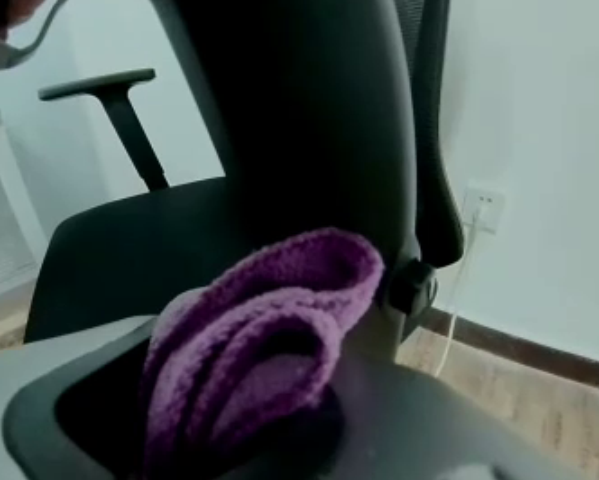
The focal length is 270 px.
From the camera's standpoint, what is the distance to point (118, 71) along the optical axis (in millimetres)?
953

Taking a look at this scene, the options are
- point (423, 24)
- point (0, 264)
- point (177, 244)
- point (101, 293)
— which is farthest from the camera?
point (0, 264)

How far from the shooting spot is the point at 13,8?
3.4 centimetres

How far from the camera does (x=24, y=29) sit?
510 mm

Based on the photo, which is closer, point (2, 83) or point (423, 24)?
point (423, 24)

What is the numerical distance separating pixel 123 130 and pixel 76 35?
0.951 meters

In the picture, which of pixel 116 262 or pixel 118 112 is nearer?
pixel 116 262

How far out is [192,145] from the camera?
1076 mm

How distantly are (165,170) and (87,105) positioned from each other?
523mm

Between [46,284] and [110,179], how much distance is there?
3.335 feet

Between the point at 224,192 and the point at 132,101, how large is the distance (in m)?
1.098

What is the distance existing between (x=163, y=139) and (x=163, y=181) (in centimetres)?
76.9

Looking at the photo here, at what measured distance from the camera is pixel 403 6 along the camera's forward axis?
0.839ft

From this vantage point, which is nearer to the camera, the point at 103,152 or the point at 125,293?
the point at 125,293

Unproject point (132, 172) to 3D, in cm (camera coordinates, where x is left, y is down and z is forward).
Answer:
(84.1, -33.6, 118.9)

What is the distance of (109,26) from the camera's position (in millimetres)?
830

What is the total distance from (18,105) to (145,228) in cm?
103.2

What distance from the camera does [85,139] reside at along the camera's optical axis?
93.4 cm

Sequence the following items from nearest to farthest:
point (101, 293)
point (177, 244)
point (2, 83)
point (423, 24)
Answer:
point (423, 24) → point (101, 293) → point (177, 244) → point (2, 83)

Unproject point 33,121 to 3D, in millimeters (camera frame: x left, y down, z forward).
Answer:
(1100, -482, 709)

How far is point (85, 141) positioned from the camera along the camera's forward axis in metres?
0.937

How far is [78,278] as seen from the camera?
32.9 centimetres

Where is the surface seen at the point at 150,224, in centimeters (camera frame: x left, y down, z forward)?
(26.0, -2.1, 43.8)
